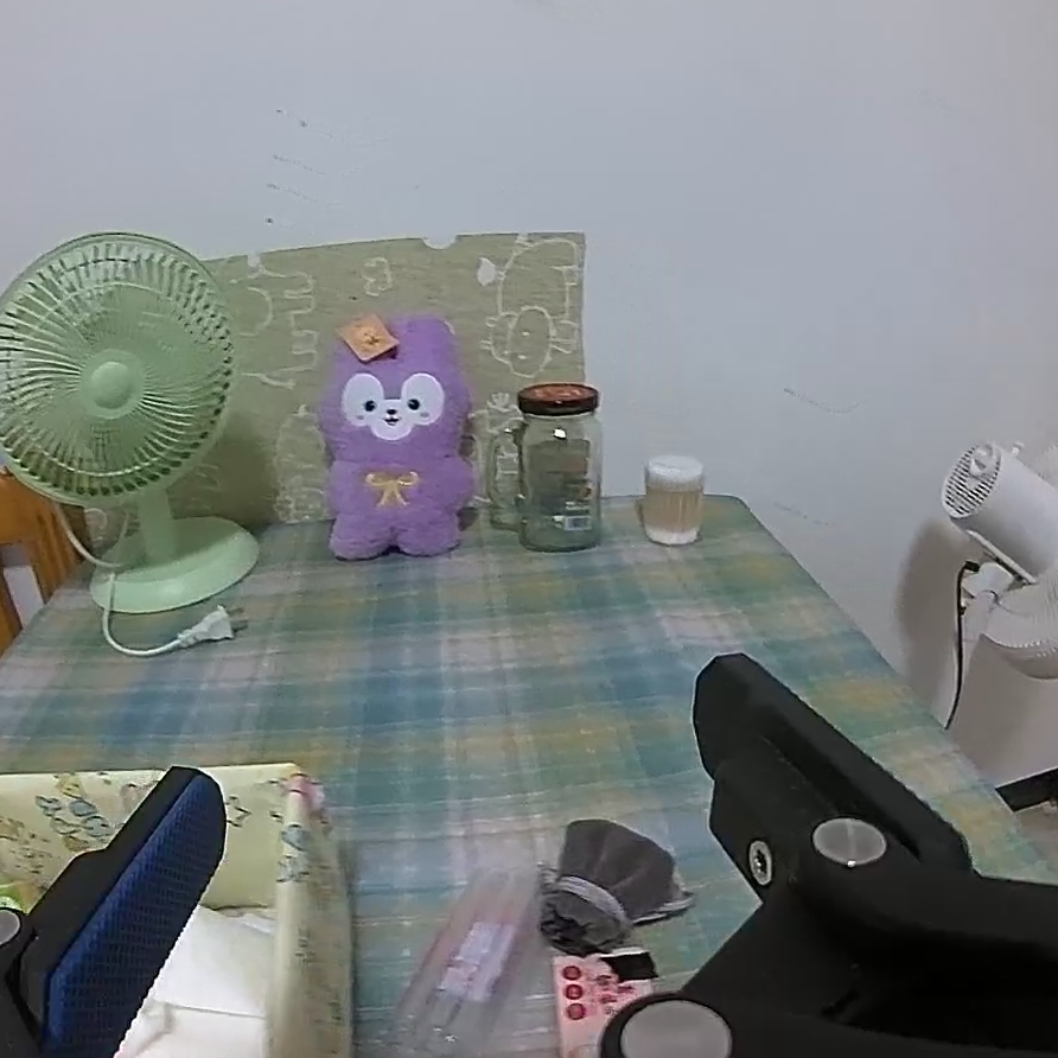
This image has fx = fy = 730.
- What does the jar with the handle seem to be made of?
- It seems to be made of clear glass.
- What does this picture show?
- It shows a table with a plaid cover holding various household items, with black gripper parts in the foreground.
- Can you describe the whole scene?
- A table with a plaid cover stands against a plain pale wall, with a green fan, a purple plush toy, a lidded jar and a small cup lined up toward the back. Nearer the camera are a yellow printed box, a clear plastic package, a grey cloth item and a pink printed item, partly framed by black gripper parts. A white device with a grille and a dark cord is off to the right of the table.
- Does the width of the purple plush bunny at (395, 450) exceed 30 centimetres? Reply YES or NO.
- NO
